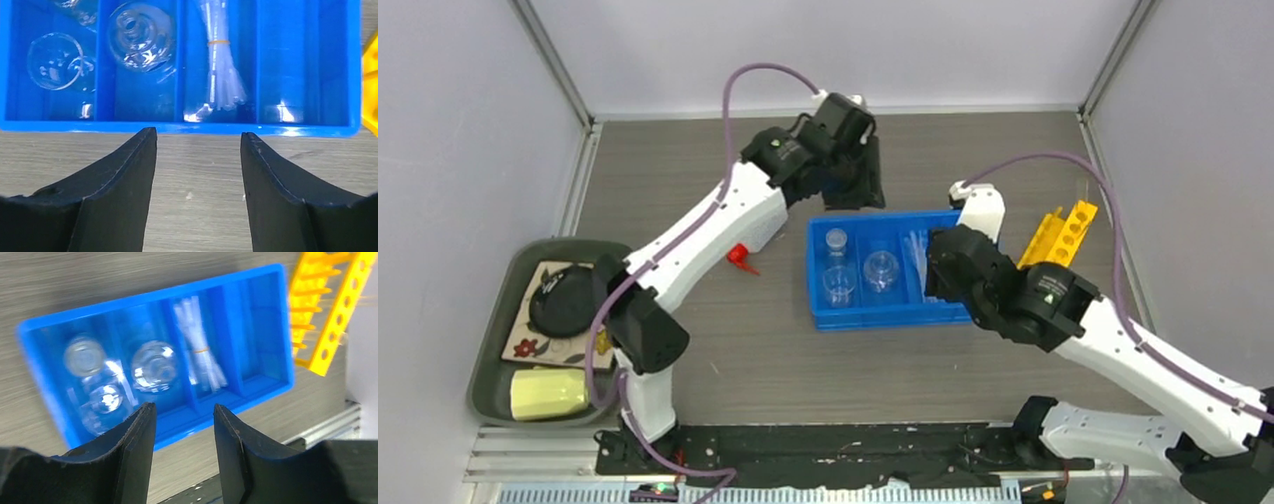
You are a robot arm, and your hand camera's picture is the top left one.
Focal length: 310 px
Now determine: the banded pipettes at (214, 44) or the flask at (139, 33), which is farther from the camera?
banded pipettes
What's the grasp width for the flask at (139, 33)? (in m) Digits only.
0.068
